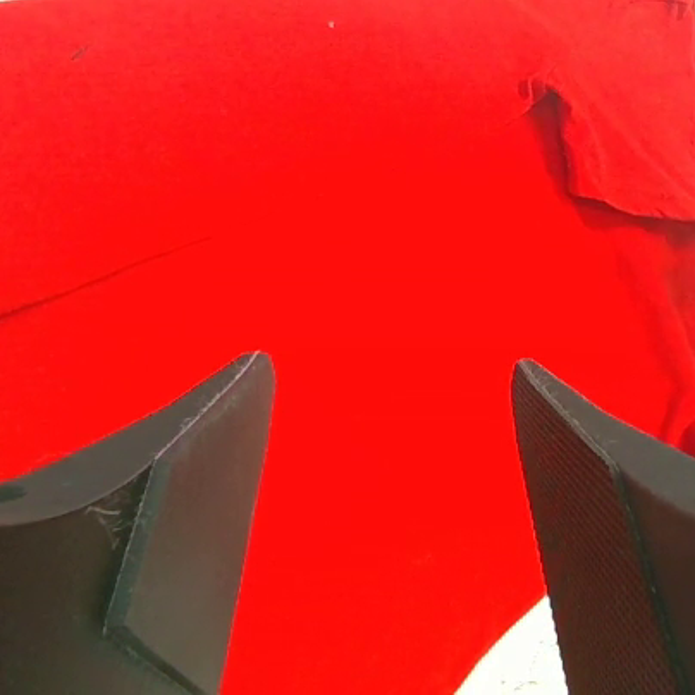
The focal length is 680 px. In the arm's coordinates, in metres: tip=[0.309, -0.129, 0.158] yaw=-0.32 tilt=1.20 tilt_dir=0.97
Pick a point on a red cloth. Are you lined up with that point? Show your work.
Red cloth: at (124, 188)
Going straight down, the gripper lands at: (179, 400)
Offset right in the picture ≈ -0.029 m
Offset up in the picture ≈ 0.078 m
Picture right, in the arm's axes = (cos(yaw), sin(yaw)) = (cos(-0.32), sin(-0.32)) = (0.949, -0.315)
Picture up, in the arm's axes = (-sin(yaw), cos(yaw)) = (0.315, 0.949)
Move = offset right × picture right + offset up × picture up = -0.029 × (0.949, -0.315) + 0.078 × (0.315, 0.949) = (-0.003, 0.083) m
Goal = tip + move = (0.309, -0.129) + (-0.003, 0.083) = (0.306, -0.046) m
Length of the move = √((-0.003)² + 0.083²) = 0.083 m
Lined up (within 0.02 m)? 0.083 ≥ 0.02, so no
